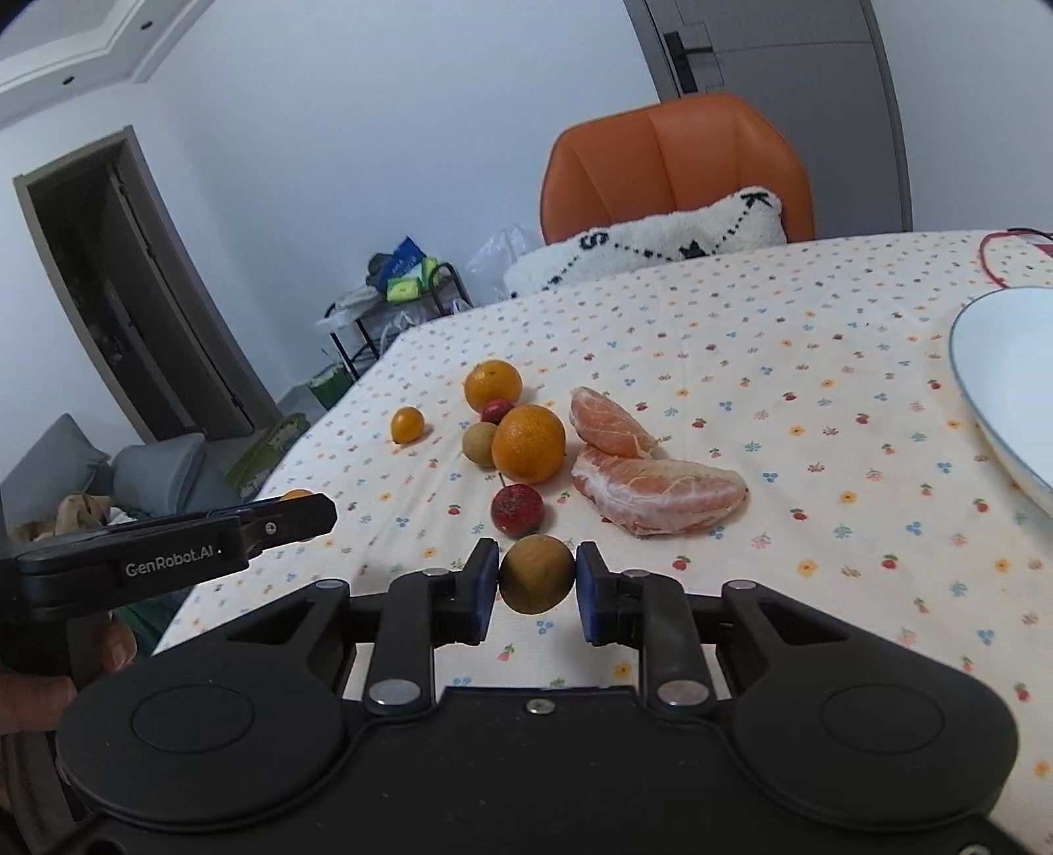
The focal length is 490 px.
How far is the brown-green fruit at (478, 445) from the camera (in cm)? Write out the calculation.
Actual size ≈ 2.5 cm
Edges: (477, 464), (480, 422)
Size in pixels = sqrt((480 - 477)^2 + (464 - 422)^2) = 42 px
Depth = focal length * actual size / size in pixels = 490 * 2.5 / 42 = 29.2 cm
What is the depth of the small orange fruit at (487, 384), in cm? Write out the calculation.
Actual size ≈ 3.8 cm
Edges: (465, 391), (520, 376)
Size in pixels = sqrt((520 - 465)^2 + (391 - 376)^2) = 57 px
Depth = focal length * actual size / size in pixels = 490 * 3.8 / 57 = 32.7 cm
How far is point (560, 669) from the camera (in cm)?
17.1
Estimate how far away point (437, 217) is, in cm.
188.0
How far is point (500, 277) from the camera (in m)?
1.720
